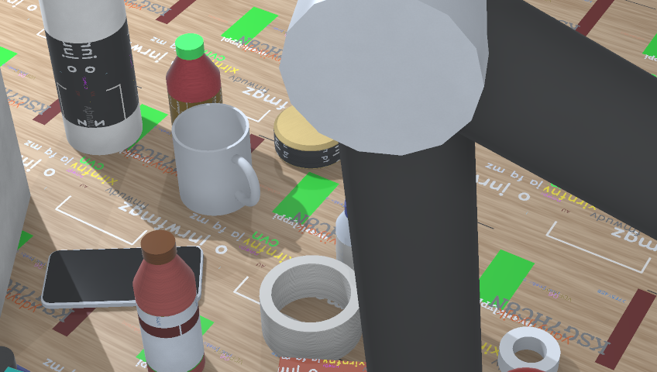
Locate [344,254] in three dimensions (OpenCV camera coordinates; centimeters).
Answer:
(1.6, 6.8, 123.5)

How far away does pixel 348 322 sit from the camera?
1.168 meters

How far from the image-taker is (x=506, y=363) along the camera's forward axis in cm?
116.3

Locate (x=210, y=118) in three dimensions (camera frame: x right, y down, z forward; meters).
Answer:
(-0.127, -0.073, 1.350)

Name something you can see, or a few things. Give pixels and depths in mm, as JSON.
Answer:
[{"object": "phone", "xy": [102, 277], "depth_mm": 1265}, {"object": "mug", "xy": [217, 170], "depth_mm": 1297}]

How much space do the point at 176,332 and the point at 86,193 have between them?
0.997 feet

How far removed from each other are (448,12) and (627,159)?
0.145m

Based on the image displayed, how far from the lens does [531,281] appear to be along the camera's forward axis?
126.3 centimetres

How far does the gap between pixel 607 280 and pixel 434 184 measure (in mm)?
580

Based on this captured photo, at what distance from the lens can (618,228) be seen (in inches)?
51.87

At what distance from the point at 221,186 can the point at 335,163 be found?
0.149m

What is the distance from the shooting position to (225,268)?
4.208 feet

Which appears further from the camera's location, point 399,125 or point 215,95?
point 215,95

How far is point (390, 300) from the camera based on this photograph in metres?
0.801

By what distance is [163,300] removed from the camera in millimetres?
1094

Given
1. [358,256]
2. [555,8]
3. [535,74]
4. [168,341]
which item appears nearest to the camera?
[535,74]

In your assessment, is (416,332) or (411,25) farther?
(416,332)

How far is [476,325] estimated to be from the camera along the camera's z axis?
85.1 cm
